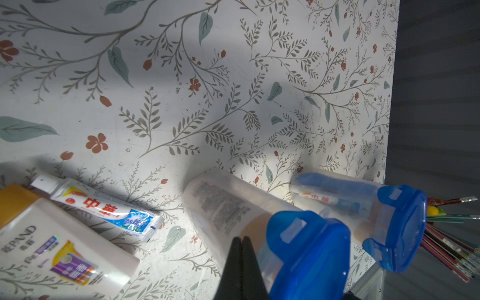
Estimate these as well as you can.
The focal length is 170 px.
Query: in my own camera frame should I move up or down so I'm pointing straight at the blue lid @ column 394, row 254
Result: down
